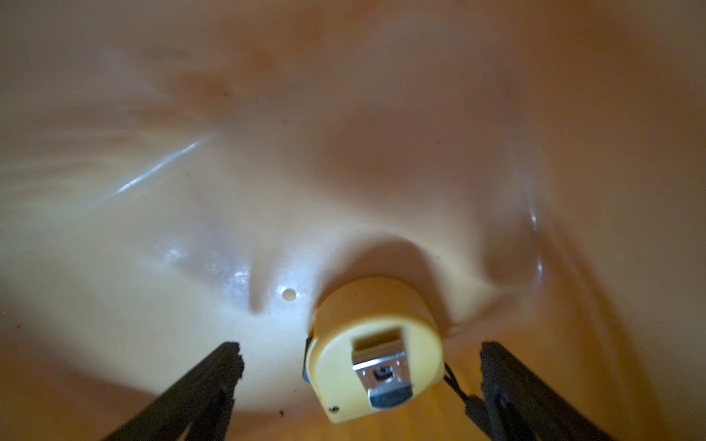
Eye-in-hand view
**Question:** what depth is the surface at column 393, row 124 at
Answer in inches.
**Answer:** It's 3.6 in away.

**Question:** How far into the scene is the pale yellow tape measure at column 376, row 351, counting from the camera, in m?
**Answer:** It's roughly 0.102 m from the lens.

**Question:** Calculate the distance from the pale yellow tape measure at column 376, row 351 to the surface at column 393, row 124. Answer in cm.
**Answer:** 8.5 cm or so.

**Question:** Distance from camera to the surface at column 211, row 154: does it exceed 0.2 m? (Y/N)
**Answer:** N

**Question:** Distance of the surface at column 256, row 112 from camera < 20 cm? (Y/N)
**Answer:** Y

